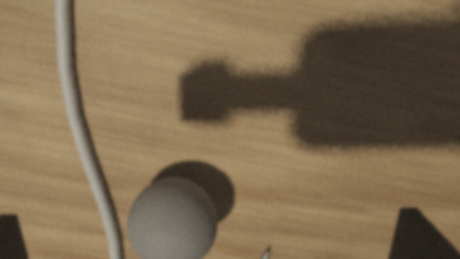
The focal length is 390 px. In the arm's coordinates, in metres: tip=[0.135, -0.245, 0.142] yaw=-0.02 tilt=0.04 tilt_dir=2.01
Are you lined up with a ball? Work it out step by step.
Ball: pixel (173, 223)
Where the gripper would land: (209, 111)
Offset right in the picture ≈ -0.014 m
Offset up in the picture ≈ -0.034 m
Picture right, in the arm's axes = (cos(yaw), sin(yaw)) = (cos(-0.02), sin(-0.02)) = (1.000, -0.020)
Picture up, in the arm's axes = (-sin(yaw), cos(yaw)) = (0.020, 1.000)
Move = offset right * picture right + offset up * picture up = -0.014 * (1.000, -0.020) + (-0.034) * (0.020, 1.000) = (-0.015, -0.034) m
New position = tip + move = (0.135, -0.245) + (-0.015, -0.034) = (0.120, -0.279) m
Length of the move = sqrt((-0.015)^2 + (-0.034)^2) = 0.037 m
Lined up (within 0.02 m)? 0.037 >= 0.02, so no
